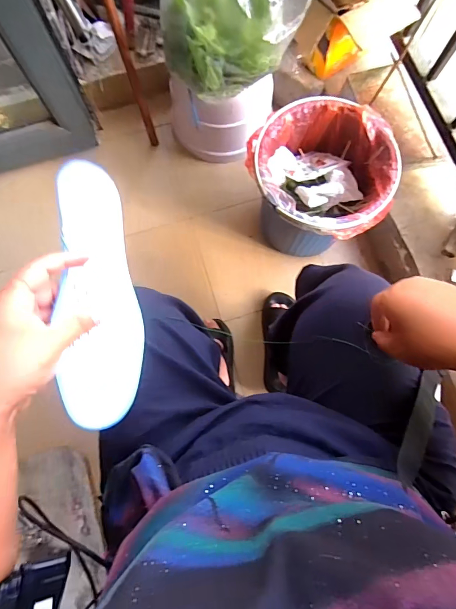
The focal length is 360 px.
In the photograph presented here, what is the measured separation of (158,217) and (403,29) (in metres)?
0.753

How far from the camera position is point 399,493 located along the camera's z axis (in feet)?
0.937

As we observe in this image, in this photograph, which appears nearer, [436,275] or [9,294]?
[9,294]

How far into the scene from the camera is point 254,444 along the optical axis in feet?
1.083

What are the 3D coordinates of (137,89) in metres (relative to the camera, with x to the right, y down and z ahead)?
(-0.230, -0.545, 0.926)

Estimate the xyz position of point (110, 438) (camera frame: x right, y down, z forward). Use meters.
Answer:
(-0.133, 0.152, 0.414)

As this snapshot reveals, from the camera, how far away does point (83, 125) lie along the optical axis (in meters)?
0.971

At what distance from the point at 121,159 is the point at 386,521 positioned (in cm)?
109.2

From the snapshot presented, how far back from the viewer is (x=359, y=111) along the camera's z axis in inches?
29.58

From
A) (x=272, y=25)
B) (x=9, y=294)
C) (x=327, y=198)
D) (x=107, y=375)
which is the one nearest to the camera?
(x=9, y=294)

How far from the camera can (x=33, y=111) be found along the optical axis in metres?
1.046

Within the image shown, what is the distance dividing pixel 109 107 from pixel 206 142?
29.3cm

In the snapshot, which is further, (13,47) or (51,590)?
(13,47)

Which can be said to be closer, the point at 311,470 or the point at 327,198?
the point at 311,470

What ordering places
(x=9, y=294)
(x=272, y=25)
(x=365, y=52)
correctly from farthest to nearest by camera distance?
1. (x=365, y=52)
2. (x=272, y=25)
3. (x=9, y=294)

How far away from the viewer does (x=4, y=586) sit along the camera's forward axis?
10.72 inches

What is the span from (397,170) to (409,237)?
21.2 centimetres

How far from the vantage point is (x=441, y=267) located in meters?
0.863

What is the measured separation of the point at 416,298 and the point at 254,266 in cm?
70.0

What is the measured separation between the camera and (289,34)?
0.692 meters

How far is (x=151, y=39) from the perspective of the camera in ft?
3.309

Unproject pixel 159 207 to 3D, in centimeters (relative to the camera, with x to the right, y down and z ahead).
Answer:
(-19.6, -27.8, 104.2)

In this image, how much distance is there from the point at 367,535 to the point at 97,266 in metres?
0.290
